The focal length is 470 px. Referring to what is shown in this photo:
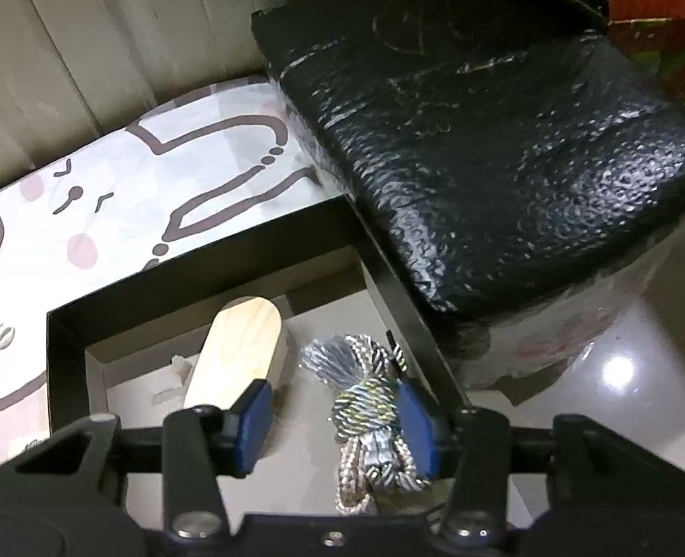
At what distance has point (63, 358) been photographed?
0.242m

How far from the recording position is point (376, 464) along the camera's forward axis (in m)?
0.212

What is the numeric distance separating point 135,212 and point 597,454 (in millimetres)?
386

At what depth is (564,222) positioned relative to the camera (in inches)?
9.11

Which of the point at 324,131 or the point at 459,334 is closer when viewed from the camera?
the point at 459,334

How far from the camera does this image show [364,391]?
0.232 m

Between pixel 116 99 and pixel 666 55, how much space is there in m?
0.555

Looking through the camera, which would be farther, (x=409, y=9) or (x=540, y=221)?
(x=409, y=9)

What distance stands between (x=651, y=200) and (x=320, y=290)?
0.215 m

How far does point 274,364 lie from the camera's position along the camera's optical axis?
266 mm

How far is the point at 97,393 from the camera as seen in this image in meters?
0.268

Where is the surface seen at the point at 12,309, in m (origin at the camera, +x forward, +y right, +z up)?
(0.338, -0.286, -0.027)

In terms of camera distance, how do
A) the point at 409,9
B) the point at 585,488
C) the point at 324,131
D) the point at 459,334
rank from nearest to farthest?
the point at 585,488 → the point at 459,334 → the point at 324,131 → the point at 409,9

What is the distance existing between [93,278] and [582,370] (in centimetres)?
45.8

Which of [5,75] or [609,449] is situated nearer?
[609,449]

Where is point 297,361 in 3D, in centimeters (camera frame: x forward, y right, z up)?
(28.5, -2.7, -5.0)

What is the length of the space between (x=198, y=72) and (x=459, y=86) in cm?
29.1

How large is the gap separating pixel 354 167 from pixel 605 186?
148 millimetres

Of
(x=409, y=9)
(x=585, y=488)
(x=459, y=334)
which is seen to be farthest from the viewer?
(x=409, y=9)

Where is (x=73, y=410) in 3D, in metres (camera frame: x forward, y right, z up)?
(0.231, -0.153, -0.075)

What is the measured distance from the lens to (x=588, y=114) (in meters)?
0.260

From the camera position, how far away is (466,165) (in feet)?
0.838

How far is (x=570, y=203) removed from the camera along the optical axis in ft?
0.772
